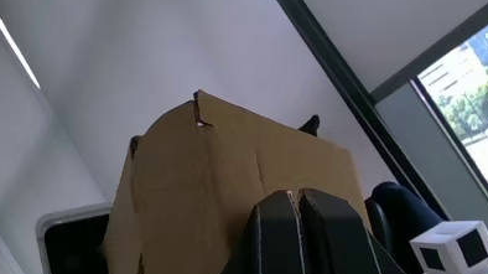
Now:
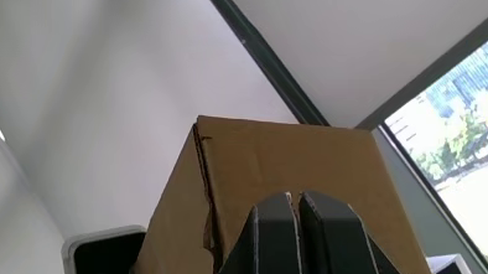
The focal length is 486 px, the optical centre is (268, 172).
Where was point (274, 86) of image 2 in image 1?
[302, 36]
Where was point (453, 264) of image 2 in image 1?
[475, 231]
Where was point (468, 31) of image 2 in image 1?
out of view
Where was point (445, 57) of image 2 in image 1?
[483, 10]
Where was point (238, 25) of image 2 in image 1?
out of view
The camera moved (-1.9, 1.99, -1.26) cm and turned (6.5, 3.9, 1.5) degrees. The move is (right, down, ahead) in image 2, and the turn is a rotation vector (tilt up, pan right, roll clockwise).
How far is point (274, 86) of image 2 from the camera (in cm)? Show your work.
Match in image 1: (302, 36)
Lens distortion: small
With the camera's turn undone = (302, 36) rotated by (-6.5, -3.9, -1.5) degrees = (266, 94)
Disparity in x = 266 - 274 = -8 px, too small to triangulate
Depth by eye ≈ 120.7 cm
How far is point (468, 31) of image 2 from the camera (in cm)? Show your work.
Match in image 1: out of view, so can't triangulate
Depth by eye ≈ 87.4 cm
